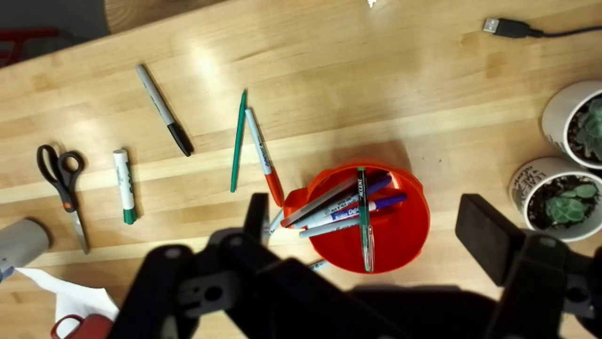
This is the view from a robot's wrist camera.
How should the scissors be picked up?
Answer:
Grip them by the black handles, keeping clear of the blades.
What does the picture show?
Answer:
A robot gripper is over a wooden table with a red bowl of pens, loose pens and markers, scissors, potted succulents and a USB cable.
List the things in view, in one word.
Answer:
Stationery
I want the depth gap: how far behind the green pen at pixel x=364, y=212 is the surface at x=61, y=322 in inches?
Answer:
10.8 inches
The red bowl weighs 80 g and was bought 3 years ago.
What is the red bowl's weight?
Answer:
80 g
